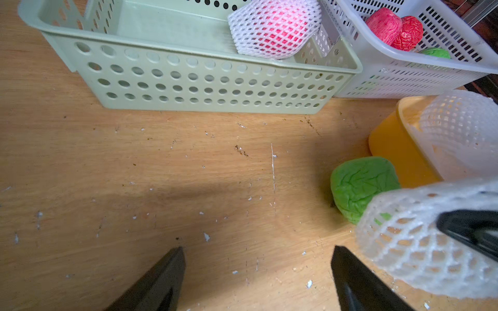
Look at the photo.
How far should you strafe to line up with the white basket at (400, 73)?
20.6 cm to the right or so.

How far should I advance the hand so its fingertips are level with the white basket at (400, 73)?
Estimated 20.9 cm.

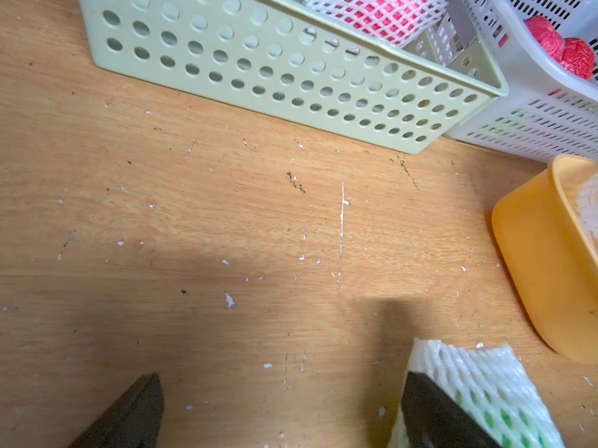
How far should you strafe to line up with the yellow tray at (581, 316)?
21.7 cm to the right or so.

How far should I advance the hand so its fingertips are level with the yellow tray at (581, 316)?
Estimated 9.7 cm.

